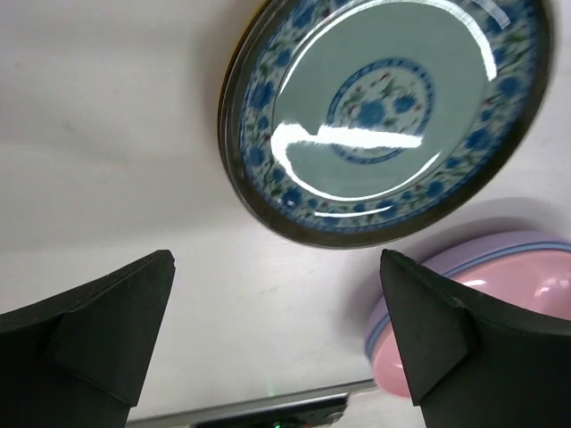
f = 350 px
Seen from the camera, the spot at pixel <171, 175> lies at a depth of 0.172 metres.
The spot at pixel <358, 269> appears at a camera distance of 0.263 metres.
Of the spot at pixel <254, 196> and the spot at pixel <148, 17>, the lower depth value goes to the spot at pixel <148, 17>.
